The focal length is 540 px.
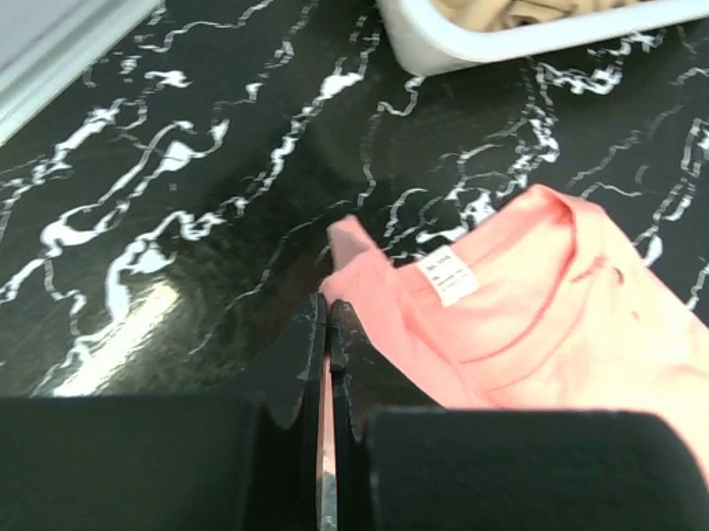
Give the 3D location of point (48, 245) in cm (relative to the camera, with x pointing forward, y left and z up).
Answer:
(28.3, 16.6, 1.1)

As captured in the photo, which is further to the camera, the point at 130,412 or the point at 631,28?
the point at 631,28

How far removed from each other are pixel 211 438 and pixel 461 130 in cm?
33.9

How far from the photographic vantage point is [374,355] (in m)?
0.103

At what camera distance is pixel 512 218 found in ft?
1.120

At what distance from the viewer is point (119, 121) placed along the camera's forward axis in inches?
11.77

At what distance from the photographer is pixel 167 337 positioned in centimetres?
29.2

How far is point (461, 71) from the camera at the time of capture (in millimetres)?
353

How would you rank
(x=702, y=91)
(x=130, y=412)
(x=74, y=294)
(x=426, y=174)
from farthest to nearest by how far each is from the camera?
(x=702, y=91)
(x=426, y=174)
(x=74, y=294)
(x=130, y=412)

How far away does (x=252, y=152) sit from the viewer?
0.314 m

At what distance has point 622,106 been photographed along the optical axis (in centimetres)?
37.9

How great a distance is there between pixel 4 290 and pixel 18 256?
1.9 centimetres

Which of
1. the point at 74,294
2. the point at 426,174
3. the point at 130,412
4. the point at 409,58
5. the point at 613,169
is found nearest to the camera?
the point at 130,412

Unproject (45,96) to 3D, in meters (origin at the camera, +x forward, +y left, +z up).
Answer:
(0.292, 0.175, 0.096)

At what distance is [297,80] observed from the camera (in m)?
0.326

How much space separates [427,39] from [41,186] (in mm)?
219

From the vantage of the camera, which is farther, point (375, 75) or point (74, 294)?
point (375, 75)

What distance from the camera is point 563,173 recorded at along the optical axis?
1.183ft

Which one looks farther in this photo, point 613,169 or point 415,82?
point 613,169

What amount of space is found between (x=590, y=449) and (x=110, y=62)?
0.337 meters

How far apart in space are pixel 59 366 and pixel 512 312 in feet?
0.856

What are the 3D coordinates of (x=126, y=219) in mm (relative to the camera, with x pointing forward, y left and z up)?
(294, 128, 26)

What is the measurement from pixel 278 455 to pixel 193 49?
318mm
